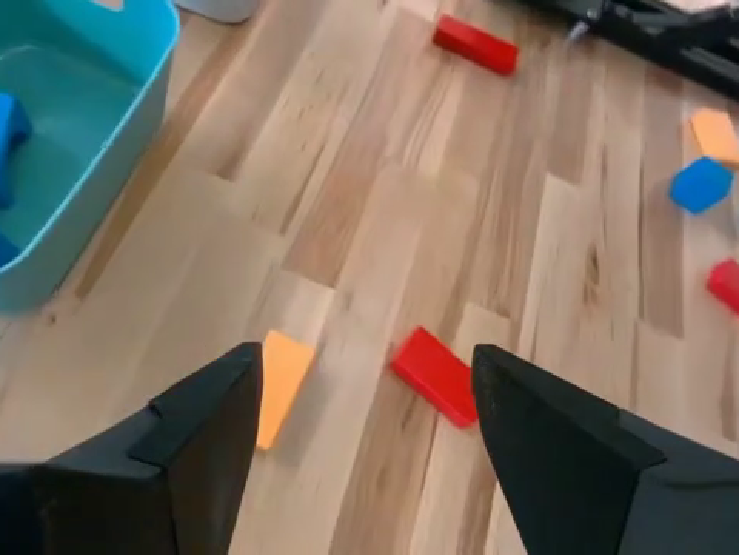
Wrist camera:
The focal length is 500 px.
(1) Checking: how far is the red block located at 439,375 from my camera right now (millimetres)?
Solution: 304
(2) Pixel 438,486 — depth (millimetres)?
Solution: 291
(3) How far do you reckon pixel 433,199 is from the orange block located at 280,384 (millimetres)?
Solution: 182
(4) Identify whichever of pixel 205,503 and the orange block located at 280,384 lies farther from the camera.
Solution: orange block located at 280,384
